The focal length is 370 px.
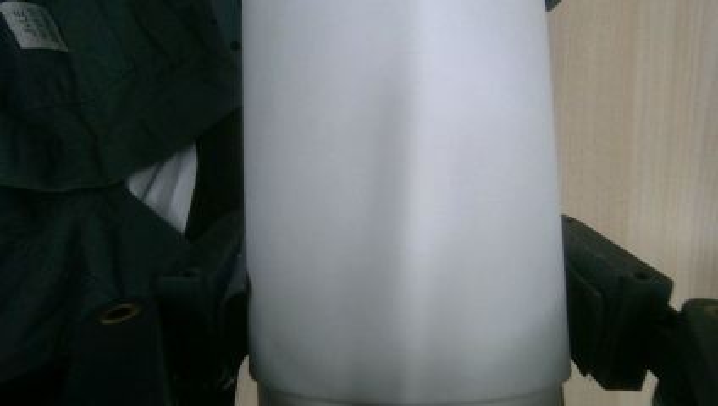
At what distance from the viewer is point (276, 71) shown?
0.068 meters

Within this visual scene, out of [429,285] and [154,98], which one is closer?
[429,285]

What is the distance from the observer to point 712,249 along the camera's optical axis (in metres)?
0.198

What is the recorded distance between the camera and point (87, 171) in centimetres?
23.5

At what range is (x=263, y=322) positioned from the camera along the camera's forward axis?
0.232 ft

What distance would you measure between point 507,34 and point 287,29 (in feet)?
0.129

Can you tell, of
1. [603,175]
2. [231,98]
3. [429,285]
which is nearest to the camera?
[429,285]

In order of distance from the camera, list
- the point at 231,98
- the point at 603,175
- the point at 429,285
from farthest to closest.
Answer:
the point at 231,98 → the point at 603,175 → the point at 429,285

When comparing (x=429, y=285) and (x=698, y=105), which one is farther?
(x=698, y=105)

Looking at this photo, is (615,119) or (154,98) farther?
(154,98)

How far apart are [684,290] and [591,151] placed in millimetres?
90

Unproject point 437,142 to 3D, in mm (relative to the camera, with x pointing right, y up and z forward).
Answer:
(13, 10, 61)

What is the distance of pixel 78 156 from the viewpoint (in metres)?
0.236

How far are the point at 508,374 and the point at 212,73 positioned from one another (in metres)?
0.263

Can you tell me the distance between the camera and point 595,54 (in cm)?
19.5

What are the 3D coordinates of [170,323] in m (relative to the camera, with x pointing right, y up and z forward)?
(-0.034, -0.022, 0.066)

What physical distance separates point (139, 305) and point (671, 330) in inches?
3.68

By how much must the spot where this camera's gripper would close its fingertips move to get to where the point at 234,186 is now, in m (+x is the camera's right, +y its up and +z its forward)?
(-0.092, 0.017, 0.135)

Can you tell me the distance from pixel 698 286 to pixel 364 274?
0.229 metres

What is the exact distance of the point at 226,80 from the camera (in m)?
0.257

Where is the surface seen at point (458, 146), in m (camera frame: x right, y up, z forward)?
(0.017, 0.009, 0.062)

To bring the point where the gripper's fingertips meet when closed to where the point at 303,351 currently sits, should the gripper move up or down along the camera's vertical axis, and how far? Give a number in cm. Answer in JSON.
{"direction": "down", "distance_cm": 2.0}

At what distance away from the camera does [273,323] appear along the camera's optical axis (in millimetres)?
69

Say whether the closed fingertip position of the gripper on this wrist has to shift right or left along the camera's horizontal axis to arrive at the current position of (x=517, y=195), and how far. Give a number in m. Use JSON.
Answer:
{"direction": "right", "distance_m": 0.019}

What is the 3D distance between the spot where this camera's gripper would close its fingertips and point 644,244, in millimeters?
166

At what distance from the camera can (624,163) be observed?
195 millimetres

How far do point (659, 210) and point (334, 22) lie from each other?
21.5 cm
